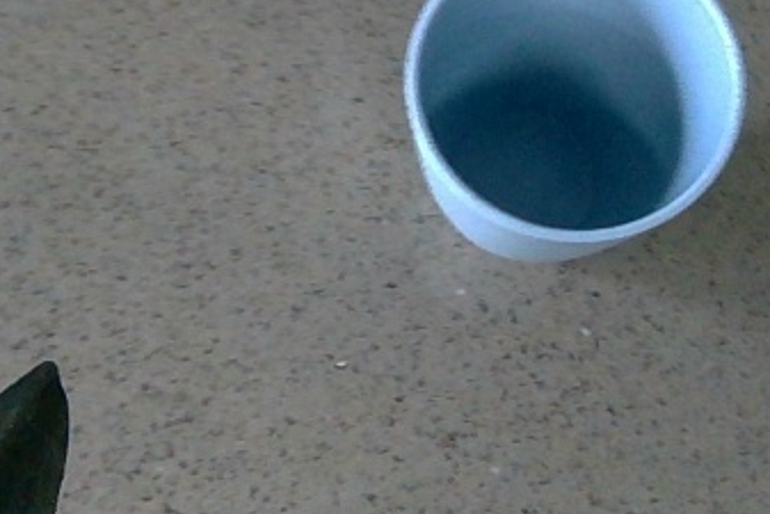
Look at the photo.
- How far ahead of your fingertips is the cup, counting only the way the gripper faces, in mm? No need to be exact.
- The cup is 187 mm ahead.
- Operator check: the cup left or right of TCP?
- Right, judging by the image.
